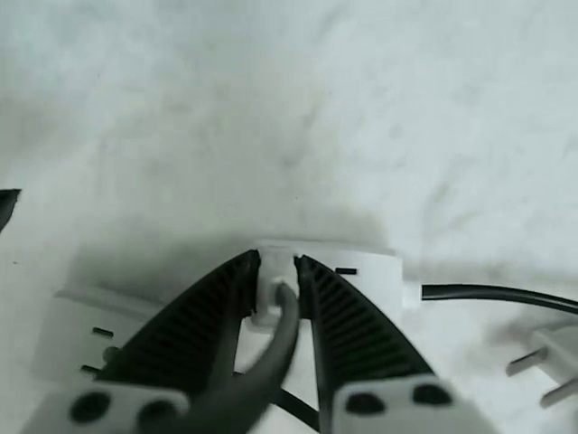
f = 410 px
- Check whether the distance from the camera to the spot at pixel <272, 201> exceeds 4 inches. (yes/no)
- yes
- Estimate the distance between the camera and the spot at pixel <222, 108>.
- 5.5 inches
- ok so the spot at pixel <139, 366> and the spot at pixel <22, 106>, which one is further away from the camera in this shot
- the spot at pixel <22, 106>
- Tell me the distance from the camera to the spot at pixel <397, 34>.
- 5.5 inches
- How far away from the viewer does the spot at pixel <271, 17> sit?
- 5.6 inches
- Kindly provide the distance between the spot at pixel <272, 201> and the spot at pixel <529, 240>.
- 3.4 inches
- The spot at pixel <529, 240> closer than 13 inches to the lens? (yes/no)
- yes
